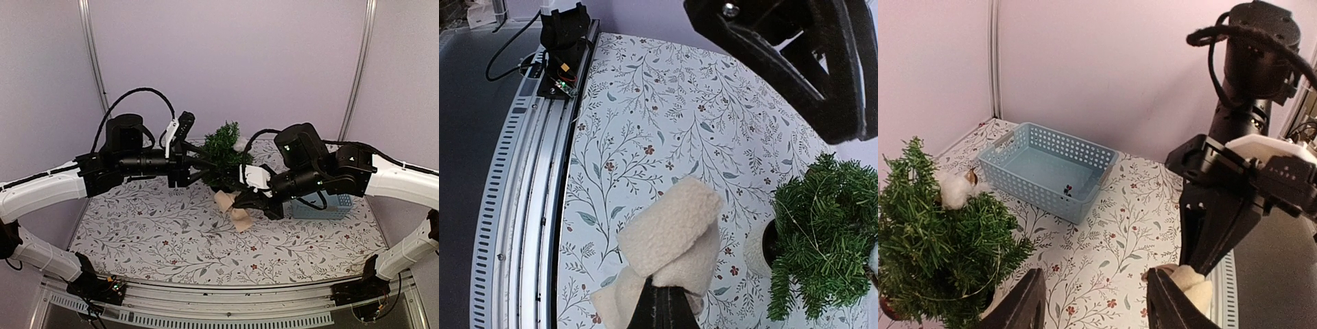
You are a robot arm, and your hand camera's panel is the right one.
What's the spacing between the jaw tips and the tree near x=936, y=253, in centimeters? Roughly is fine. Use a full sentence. The distance from the fingertips to the tree near x=936, y=253 is 14cm.
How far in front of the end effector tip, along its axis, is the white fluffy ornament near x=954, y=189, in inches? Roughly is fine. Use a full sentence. Along the tool axis, the white fluffy ornament near x=954, y=189 sits beyond the tool tip by 4in.
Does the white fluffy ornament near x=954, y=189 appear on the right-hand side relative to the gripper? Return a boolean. false
